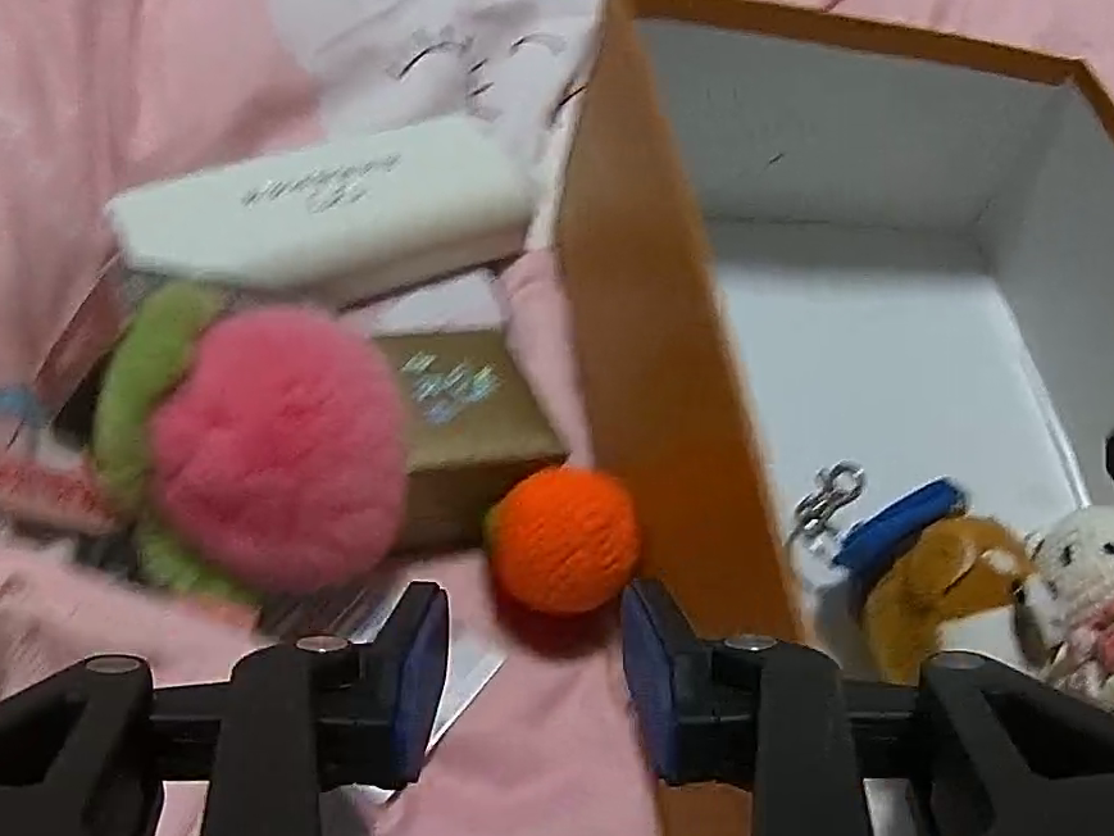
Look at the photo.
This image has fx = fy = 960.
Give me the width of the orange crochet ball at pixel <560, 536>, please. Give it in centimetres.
4.4 centimetres
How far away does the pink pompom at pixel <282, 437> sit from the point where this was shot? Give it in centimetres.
24.1 centimetres
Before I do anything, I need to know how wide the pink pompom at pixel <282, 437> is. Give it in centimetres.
6.8 centimetres
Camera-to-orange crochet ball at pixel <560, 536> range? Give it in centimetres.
26.6 centimetres
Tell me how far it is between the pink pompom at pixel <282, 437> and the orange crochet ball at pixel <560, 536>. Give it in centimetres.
8.2 centimetres
